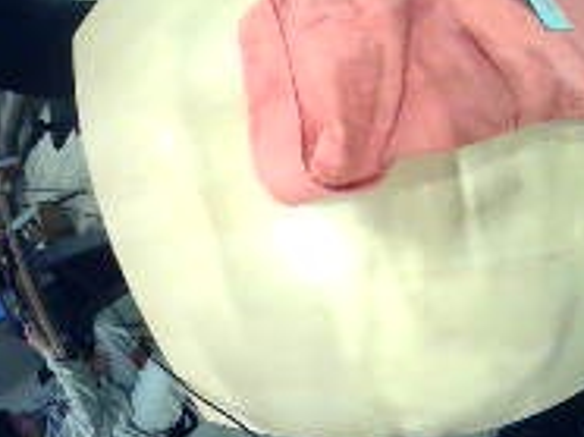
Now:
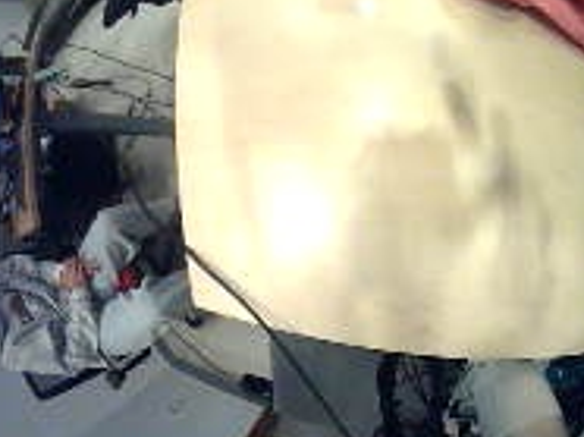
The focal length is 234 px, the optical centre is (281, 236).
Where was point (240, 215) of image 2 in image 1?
[207, 375]
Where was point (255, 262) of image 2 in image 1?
[230, 400]
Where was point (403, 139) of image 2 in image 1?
[290, 336]
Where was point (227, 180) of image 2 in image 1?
[189, 355]
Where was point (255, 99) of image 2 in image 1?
[181, 305]
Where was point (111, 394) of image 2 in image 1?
out of view
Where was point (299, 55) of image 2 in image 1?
[195, 274]
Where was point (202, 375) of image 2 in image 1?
hidden
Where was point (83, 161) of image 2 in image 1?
[78, 264]
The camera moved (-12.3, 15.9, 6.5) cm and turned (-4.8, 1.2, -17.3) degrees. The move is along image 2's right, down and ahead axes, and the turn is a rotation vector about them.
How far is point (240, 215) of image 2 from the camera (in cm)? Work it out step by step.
Match in image 1: (207, 375)
Lens distortion: too large to triangulate
Depth ≈ 25.2 cm
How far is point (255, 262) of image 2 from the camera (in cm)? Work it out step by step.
Match in image 1: (230, 400)
Lens distortion: too large to triangulate
Depth ≈ 25.8 cm
